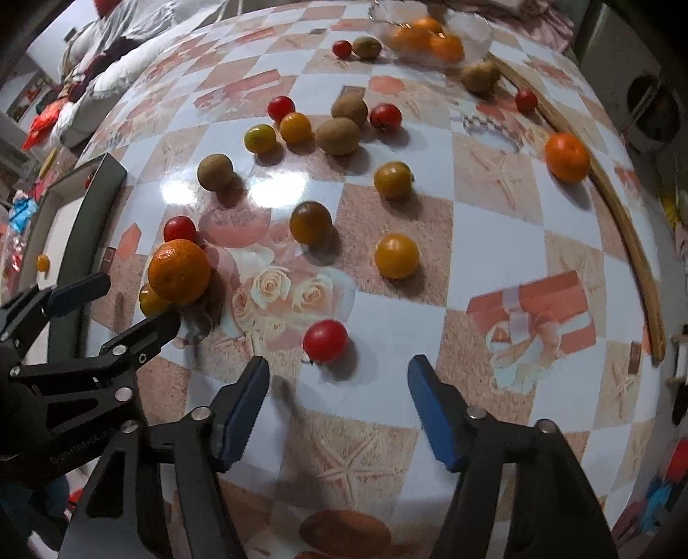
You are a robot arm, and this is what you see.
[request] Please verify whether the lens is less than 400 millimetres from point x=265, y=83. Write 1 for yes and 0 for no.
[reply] 1
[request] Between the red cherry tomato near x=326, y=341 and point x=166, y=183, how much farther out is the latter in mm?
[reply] 55 millimetres
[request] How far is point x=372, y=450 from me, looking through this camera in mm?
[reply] 117 millimetres
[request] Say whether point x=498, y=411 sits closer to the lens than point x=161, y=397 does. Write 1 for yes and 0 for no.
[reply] 1
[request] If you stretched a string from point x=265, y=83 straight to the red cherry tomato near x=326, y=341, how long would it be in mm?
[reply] 238 millimetres
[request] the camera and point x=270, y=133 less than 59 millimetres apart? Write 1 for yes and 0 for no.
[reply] 0
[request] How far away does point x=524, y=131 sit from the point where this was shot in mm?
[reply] 146 millimetres
